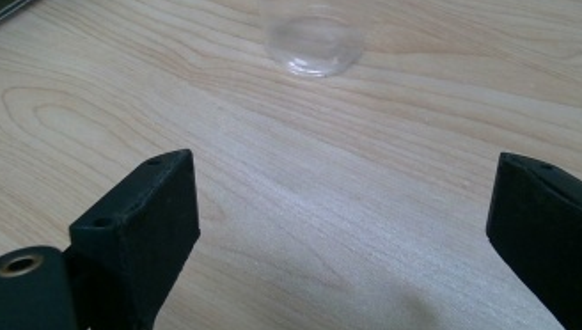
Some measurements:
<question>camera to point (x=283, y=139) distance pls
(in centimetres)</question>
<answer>Close to 16.0 centimetres.</answer>
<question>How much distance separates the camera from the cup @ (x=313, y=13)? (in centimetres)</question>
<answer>15.7 centimetres.</answer>
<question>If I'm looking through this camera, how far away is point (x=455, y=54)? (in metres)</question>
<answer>It's 0.185 metres away.</answer>
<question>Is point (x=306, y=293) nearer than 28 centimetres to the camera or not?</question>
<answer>yes</answer>
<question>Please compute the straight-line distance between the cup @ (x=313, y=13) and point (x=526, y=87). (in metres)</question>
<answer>0.104 metres or so.</answer>
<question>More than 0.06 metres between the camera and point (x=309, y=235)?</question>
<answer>yes</answer>
